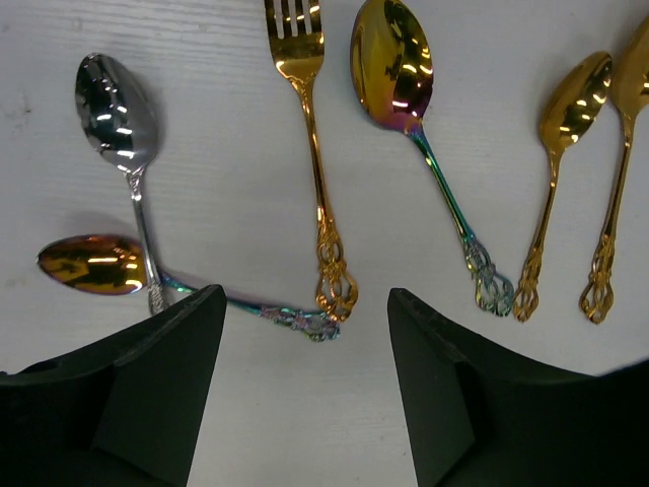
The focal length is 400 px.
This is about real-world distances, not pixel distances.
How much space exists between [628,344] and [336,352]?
22.1 cm

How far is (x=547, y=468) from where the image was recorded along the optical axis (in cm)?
5.2

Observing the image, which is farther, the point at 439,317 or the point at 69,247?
the point at 69,247

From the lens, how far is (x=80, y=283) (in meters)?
0.197

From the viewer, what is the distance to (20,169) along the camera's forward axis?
19.1 cm

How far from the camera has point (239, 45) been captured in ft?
0.621

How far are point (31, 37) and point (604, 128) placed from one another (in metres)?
0.304

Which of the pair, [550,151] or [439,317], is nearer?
[439,317]

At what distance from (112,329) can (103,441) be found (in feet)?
0.577

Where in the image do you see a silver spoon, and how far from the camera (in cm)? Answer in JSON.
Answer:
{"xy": [116, 101], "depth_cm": 17.2}

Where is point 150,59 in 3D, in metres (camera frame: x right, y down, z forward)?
(-0.080, -0.090, 0.185)

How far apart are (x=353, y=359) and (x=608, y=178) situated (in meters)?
0.196

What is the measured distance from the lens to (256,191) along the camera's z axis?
8.36 inches

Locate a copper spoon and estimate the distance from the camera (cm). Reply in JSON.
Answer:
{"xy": [90, 264], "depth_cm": 19.4}

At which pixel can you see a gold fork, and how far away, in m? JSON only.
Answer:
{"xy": [315, 159], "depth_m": 0.211}

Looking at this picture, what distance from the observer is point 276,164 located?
0.210m

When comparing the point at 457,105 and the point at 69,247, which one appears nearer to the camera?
the point at 69,247

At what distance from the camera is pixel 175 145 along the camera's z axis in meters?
0.199

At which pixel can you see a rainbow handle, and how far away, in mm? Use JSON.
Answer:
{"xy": [445, 188], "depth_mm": 227}

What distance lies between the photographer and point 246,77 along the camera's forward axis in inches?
7.65

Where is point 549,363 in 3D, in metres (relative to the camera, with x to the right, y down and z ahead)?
(0.165, 0.082, 0.284)
